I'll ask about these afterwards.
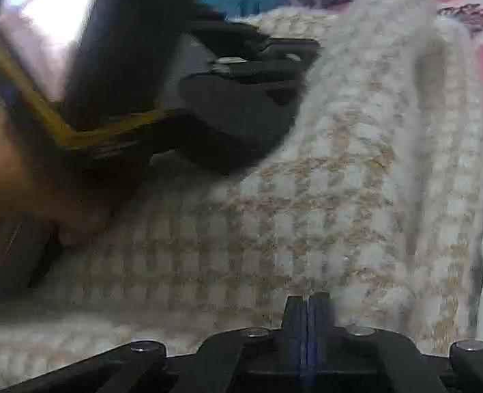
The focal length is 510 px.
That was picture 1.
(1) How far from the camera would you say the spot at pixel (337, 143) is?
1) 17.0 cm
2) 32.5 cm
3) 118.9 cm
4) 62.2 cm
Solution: 1) 17.0 cm
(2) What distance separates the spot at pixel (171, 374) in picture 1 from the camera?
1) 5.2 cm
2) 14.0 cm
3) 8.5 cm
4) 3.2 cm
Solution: 3) 8.5 cm
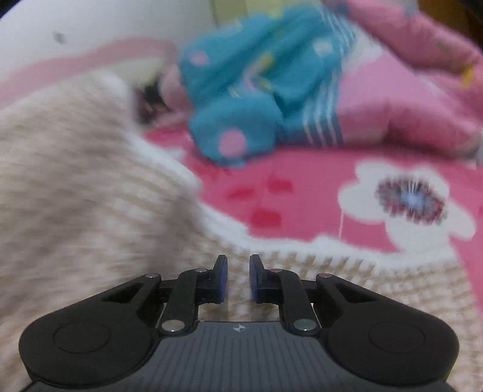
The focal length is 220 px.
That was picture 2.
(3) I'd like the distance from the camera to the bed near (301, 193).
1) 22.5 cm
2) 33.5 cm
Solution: 2) 33.5 cm
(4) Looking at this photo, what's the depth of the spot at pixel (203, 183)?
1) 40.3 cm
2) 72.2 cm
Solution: 1) 40.3 cm
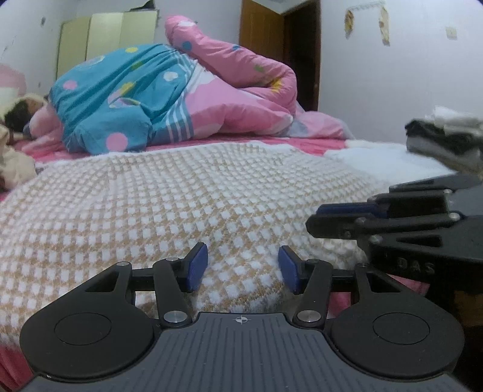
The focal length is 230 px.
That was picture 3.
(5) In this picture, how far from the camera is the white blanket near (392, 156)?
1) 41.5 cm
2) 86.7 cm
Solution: 1) 41.5 cm
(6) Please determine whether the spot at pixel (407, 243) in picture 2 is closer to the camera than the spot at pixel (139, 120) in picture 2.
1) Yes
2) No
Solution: 1) Yes
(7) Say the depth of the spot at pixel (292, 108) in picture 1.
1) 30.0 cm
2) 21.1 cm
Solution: 2) 21.1 cm
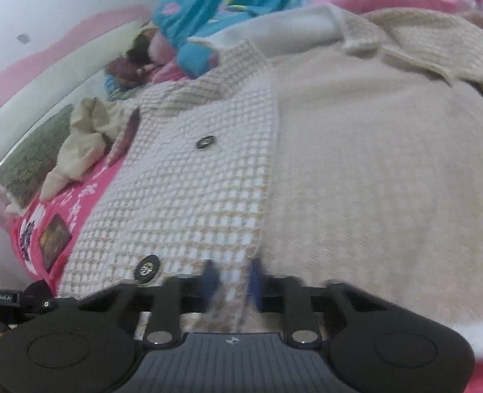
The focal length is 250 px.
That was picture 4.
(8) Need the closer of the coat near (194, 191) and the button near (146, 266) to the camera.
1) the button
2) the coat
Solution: 1) the button
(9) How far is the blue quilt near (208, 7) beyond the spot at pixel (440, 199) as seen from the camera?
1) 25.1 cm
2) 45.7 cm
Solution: 2) 45.7 cm
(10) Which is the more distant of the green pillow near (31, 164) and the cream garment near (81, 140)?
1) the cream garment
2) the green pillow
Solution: 2) the green pillow
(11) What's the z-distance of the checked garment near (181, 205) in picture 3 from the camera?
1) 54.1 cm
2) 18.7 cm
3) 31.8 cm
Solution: 2) 18.7 cm
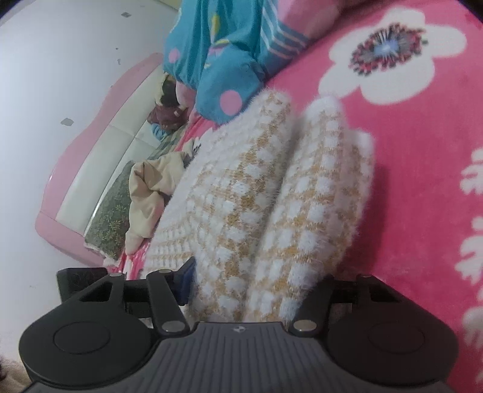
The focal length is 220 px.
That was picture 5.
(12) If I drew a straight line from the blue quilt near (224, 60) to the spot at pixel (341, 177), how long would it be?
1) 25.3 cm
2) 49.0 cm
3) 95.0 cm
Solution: 2) 49.0 cm
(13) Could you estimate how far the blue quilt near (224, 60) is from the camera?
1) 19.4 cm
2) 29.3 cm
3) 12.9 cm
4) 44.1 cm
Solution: 4) 44.1 cm
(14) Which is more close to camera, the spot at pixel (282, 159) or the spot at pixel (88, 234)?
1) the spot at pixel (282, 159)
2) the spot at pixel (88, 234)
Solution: 1) the spot at pixel (282, 159)
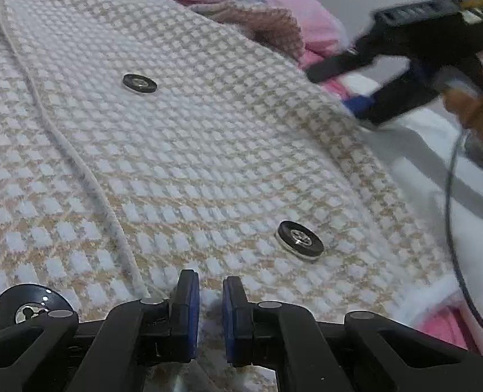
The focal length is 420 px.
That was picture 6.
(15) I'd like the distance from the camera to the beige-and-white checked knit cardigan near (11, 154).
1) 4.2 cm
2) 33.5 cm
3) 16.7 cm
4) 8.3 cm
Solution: 3) 16.7 cm
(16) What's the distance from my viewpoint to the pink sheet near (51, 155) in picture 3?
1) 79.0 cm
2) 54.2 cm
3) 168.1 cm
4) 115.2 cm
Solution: 2) 54.2 cm
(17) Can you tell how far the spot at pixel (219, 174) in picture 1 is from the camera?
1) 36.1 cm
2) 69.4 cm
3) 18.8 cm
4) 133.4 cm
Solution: 3) 18.8 cm
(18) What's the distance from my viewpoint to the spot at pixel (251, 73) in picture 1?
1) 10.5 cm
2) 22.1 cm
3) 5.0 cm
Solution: 2) 22.1 cm
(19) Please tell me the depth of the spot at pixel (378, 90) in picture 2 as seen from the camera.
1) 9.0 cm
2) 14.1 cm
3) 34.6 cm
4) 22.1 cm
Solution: 3) 34.6 cm
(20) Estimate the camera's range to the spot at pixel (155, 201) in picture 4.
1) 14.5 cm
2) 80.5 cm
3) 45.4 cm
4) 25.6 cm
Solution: 4) 25.6 cm
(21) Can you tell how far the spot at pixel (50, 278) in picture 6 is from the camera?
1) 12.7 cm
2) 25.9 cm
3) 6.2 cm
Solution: 1) 12.7 cm
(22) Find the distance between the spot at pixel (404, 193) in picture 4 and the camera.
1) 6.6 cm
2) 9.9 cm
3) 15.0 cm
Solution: 3) 15.0 cm
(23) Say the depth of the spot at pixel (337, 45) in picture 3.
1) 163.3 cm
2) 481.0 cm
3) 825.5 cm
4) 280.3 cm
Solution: 1) 163.3 cm
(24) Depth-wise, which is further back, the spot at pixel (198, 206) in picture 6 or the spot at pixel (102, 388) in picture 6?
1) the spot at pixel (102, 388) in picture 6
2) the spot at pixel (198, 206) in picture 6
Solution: 2) the spot at pixel (198, 206) in picture 6
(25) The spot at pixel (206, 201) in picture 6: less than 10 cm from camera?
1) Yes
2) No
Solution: 2) No
